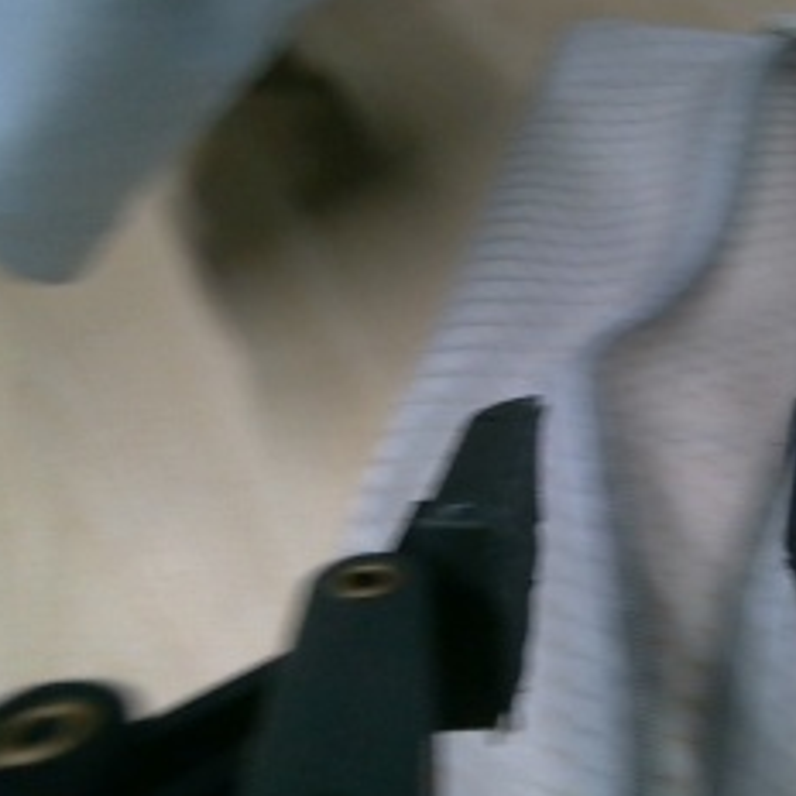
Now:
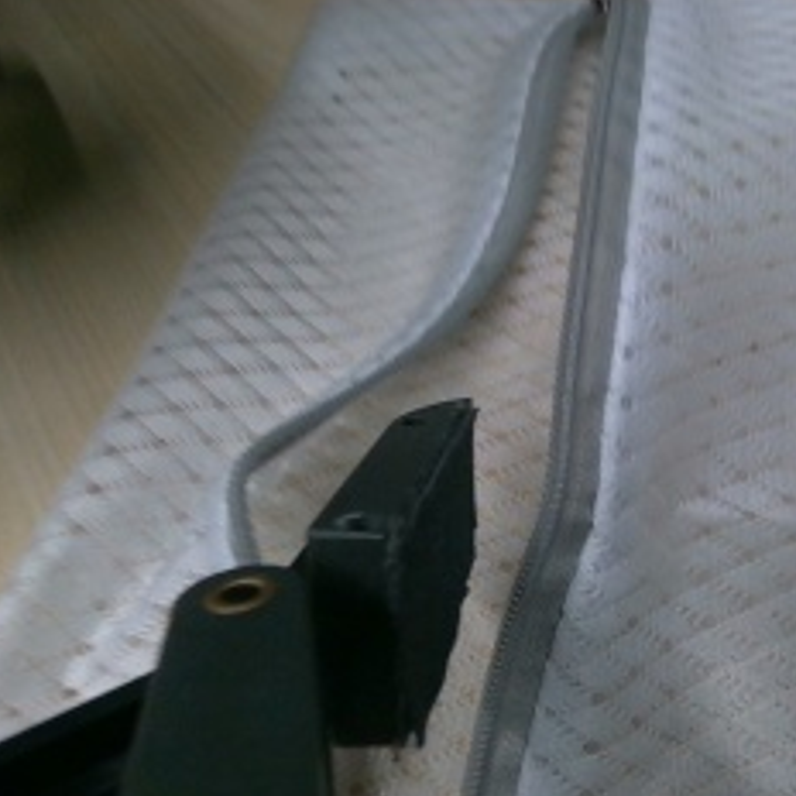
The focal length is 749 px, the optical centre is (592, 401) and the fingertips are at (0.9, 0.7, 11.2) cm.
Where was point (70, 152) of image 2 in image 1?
[371, 143]
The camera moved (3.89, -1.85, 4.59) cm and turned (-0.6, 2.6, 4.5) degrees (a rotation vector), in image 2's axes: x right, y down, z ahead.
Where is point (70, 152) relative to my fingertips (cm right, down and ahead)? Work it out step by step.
In image 1: (371, 143)
Lens distortion: small
Without the rotation = (371, 143) rotated by (0.6, -2.6, -4.5) degrees = (312, 150)
Parallax in x = 312 - 70 = 242 px
Pixels from centre = 312 - 592 = -280 px
Depth = (focal length * move right - pixels from centre * move ahead) / parallax = (749 * 3.89 - (-280) * 4.59) / 242 = (2913.61 - (-1285.2)) / 242 = 4198.81 / 242 = 17.4 cm
Right of the camera ~ -12.3 cm
Down from the camera ~ -5.8 cm
Offset = (right, down, depth) - fingertips = (-12.3, -5.8, 17.4) - (0.9, 0.7, 11.2) = (-13.2, -6.5, 6.2) cm
Between the fingers? no
